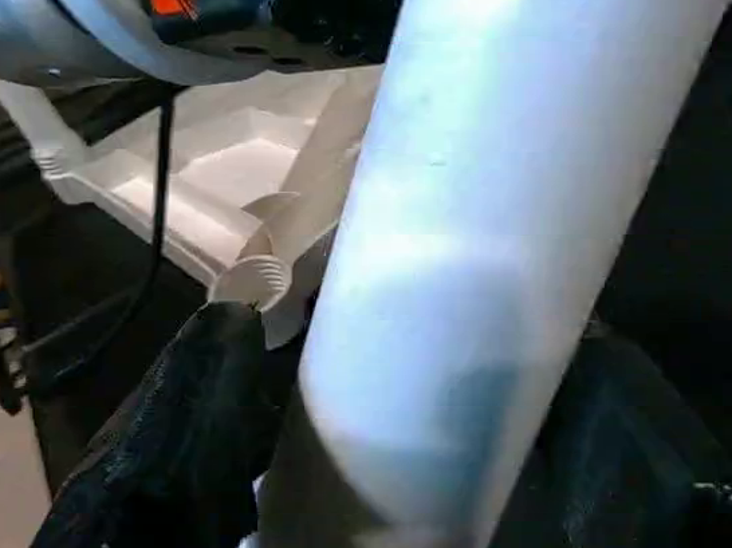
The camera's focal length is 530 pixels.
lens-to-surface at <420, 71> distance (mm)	66
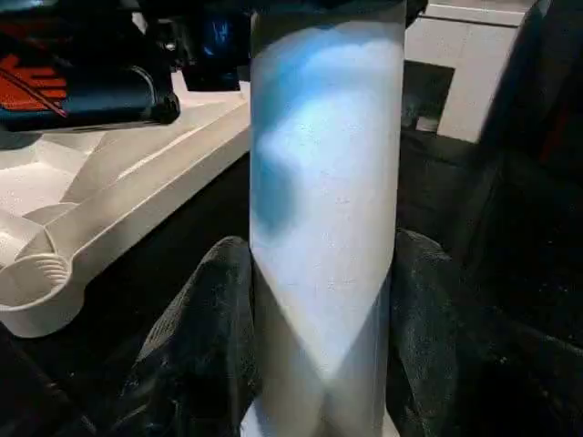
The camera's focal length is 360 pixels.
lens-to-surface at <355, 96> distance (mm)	82
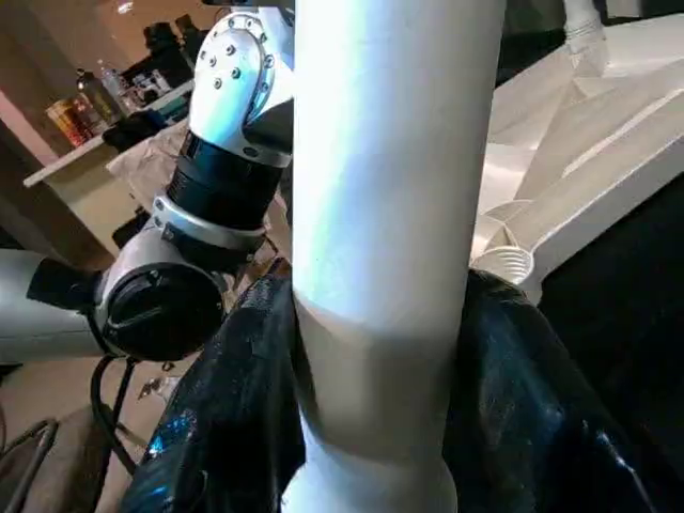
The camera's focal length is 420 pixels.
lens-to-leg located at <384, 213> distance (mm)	75
